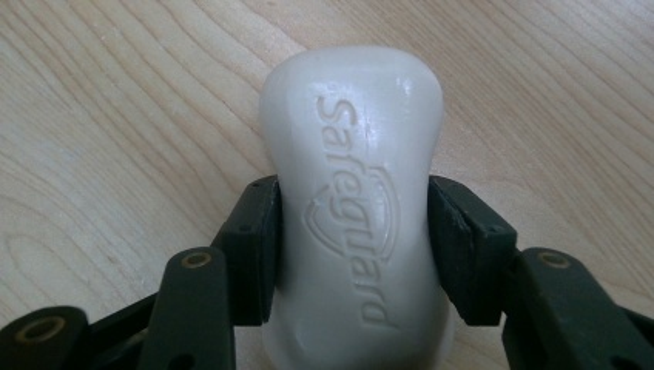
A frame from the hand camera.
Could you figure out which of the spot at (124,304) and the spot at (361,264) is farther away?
The spot at (124,304)
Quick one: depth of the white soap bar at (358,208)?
Approximately 69 mm
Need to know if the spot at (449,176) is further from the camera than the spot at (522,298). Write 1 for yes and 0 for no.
1
